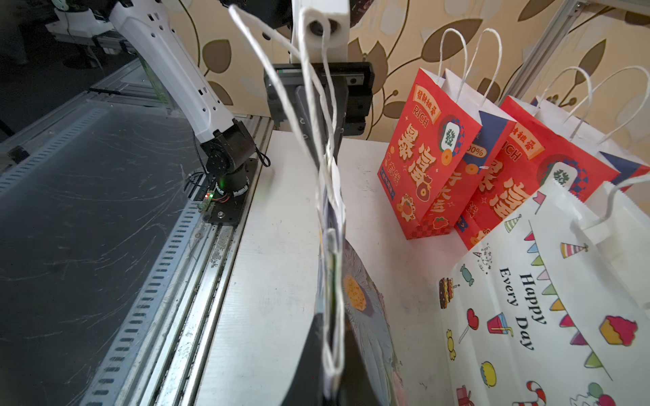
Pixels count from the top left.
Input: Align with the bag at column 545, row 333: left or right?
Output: Right
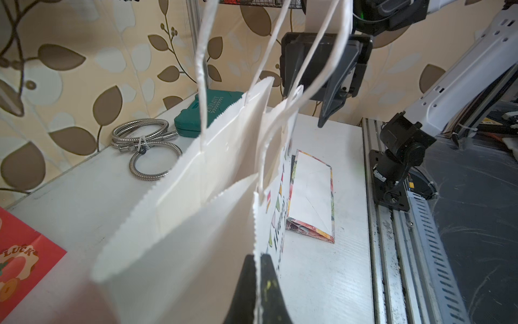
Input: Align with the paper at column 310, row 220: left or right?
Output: Right
